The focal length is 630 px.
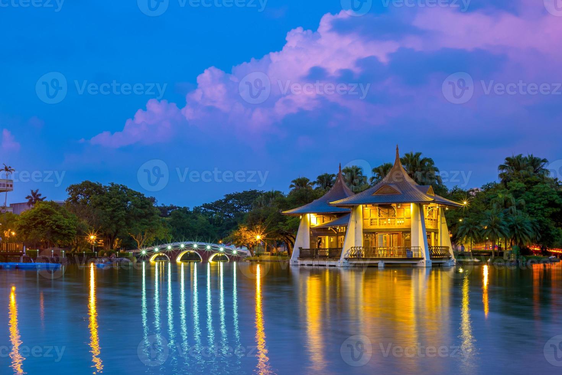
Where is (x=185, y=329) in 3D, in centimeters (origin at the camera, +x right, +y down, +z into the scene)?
(-232, 347, 1533)

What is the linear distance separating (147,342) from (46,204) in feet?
198

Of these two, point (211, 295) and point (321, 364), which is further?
point (211, 295)

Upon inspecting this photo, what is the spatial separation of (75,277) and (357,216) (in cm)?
2640

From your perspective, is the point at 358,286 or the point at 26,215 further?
the point at 26,215

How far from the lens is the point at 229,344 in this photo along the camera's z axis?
43.3 ft

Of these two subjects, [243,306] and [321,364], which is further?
[243,306]

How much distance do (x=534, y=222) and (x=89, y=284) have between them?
5141cm

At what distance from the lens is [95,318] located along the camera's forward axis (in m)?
17.5

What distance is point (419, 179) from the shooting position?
72312mm

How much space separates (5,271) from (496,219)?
150 feet

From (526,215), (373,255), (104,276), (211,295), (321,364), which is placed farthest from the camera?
(526,215)

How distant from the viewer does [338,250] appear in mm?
59781

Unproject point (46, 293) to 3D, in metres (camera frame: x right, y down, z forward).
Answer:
(-10.03, 4.51, 26.75)

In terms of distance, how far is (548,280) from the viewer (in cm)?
3566

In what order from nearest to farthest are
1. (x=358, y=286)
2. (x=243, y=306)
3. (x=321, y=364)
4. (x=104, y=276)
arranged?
1. (x=321, y=364)
2. (x=243, y=306)
3. (x=358, y=286)
4. (x=104, y=276)

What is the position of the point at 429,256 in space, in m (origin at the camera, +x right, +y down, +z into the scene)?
(12.87, 6.03, 54.44)

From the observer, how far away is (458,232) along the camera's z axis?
65.8 metres

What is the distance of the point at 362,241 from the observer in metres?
57.1

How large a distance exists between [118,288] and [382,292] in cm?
1237

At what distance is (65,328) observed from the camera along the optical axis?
51.3ft

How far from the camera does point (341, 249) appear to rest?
2341 inches

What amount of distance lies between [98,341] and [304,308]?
7.99m
